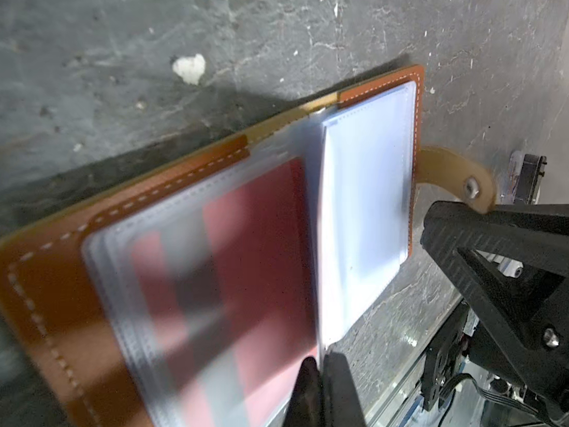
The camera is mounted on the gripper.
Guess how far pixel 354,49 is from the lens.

4.9 inches.

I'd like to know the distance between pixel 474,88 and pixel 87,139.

9.5 inches.

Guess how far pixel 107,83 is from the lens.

2.9 inches.

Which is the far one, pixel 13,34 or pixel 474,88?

Pixel 474,88.

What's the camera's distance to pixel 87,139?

3.0 inches.

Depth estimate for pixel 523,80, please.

12.6 inches.

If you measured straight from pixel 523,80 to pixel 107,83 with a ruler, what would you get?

15.3 inches.

